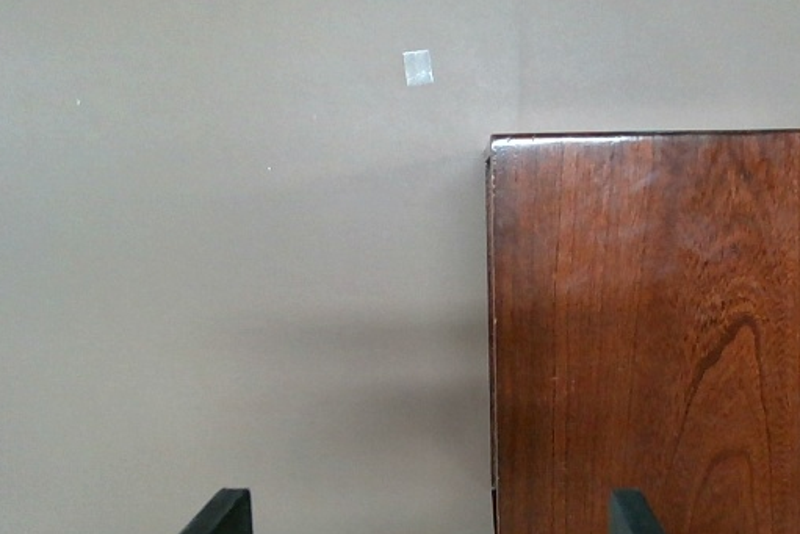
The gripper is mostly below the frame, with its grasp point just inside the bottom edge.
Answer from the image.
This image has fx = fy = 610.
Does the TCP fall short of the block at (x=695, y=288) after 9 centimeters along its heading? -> yes
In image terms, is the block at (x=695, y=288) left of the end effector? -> no
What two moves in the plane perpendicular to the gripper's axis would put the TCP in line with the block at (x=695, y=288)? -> right: 15.0 centimeters, up: 3.9 centimeters
